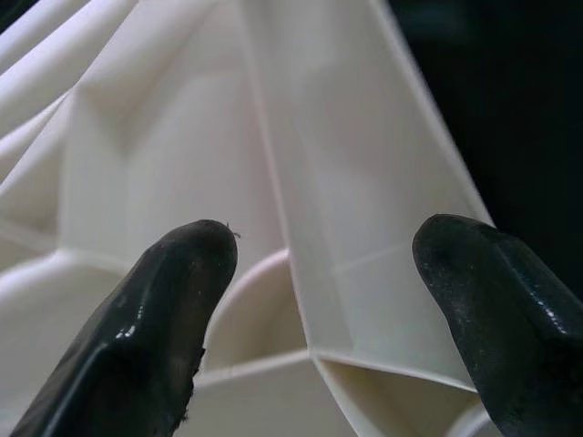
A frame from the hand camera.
depth reading for the surface at (513, 310) (mm): 64
viewer distance to the surface at (201, 252) (mm): 80
the surface at (526, 364) camera distance (mm): 62
true distance the surface at (201, 252) to the surface at (484, 272) (mm): 58
the surface at (513, 310) to the surface at (526, 364) dist (mm): 9
the surface at (471, 234) ↔ the surface at (190, 381) distance (mm): 66
the surface at (471, 234) depth (from camera) (mm): 78
